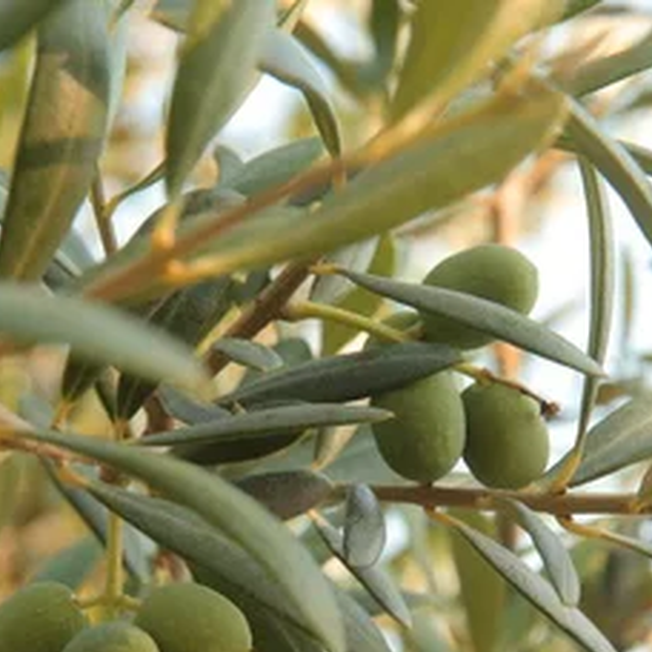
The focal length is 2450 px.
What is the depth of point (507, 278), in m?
0.364
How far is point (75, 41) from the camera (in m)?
0.321
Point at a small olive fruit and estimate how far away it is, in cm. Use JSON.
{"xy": [484, 284], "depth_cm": 36.5}
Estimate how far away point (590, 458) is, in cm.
37.6
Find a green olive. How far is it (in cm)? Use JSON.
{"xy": [27, 636], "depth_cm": 35.7}
